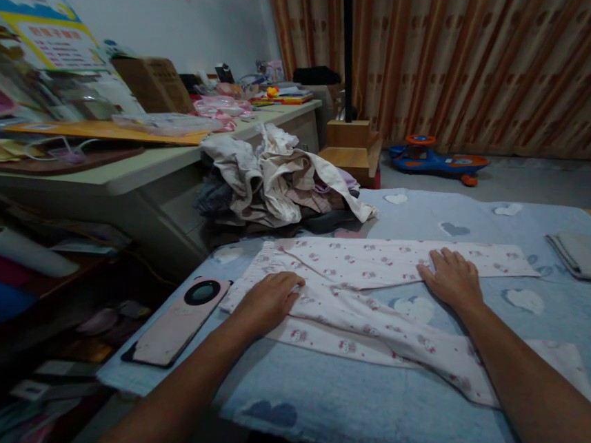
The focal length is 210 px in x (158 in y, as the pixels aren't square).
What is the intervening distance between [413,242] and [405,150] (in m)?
1.622

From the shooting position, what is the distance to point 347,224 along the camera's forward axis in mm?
566

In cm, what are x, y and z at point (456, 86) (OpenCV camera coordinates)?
(114.2, -130.9, 125.4)

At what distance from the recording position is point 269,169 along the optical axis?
48.0cm

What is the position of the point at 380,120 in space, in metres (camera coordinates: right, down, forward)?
(0.737, -1.183, 1.701)

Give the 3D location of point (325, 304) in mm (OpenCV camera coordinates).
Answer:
(55, 191, 383)

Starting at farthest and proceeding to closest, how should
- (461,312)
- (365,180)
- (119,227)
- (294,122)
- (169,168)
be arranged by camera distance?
(294,122), (365,180), (119,227), (169,168), (461,312)

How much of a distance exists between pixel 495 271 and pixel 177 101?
982 millimetres

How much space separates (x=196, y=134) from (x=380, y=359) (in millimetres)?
690

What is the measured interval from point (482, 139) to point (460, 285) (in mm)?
2126

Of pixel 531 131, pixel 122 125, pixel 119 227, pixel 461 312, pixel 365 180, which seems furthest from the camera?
pixel 531 131

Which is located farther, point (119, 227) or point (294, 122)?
point (294, 122)

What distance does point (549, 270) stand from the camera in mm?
345

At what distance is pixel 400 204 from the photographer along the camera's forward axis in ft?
2.011

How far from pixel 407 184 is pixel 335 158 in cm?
94.5

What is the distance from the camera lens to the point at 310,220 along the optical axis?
536mm

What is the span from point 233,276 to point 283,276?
0.129 metres

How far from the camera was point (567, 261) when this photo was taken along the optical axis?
32.7 centimetres

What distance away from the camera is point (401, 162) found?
5.708 ft

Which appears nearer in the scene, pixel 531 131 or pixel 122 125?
pixel 122 125

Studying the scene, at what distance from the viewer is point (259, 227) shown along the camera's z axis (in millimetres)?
558

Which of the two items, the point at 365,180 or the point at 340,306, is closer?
the point at 340,306

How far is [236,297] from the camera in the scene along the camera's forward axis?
419 millimetres
